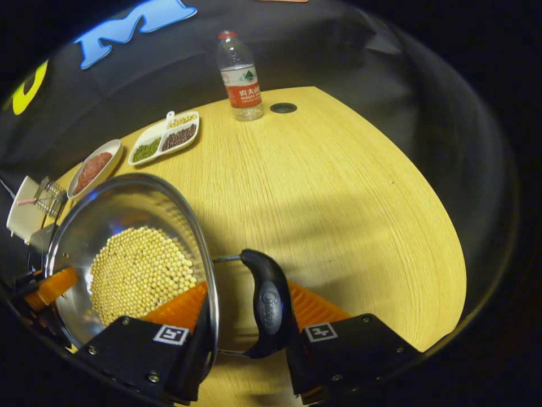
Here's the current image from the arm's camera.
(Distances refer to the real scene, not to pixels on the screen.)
- For the log: distance between the spot at pixel (247, 73) and the spot at pixel (165, 122)? Tell me briefly.
- Close to 24.5 centimeters.
- how far apart the spot at pixel (263, 321) and the spot at pixel (209, 301)
Tell me briefly.
- Approximately 3.5 centimeters.
- Who is nearer to the camera, the spot at pixel (247, 73) or the spot at pixel (116, 135)? Tell me briefly.
- Closer: the spot at pixel (247, 73)
- the depth at the spot at pixel (165, 122)? Tell me briefly.
- Depth: 34.0 centimeters.
- What is the distance between the camera and the spot at pixel (147, 213)? Tell me briefly.
- Roughly 17.7 centimeters.
- Determine whether the spot at pixel (263, 321) or the spot at pixel (346, 276) is closer to the camera. Tell me briefly.
- Going with the spot at pixel (263, 321).
- Could you estimate how far the spot at pixel (209, 301) is from the camera? Tell me briefly.
- Maybe 8.9 centimeters.
- Compute the norm of the vector from the spot at pixel (147, 213) to the spot at pixel (116, 135). Tell me briefly.
- It's about 46.8 centimeters.
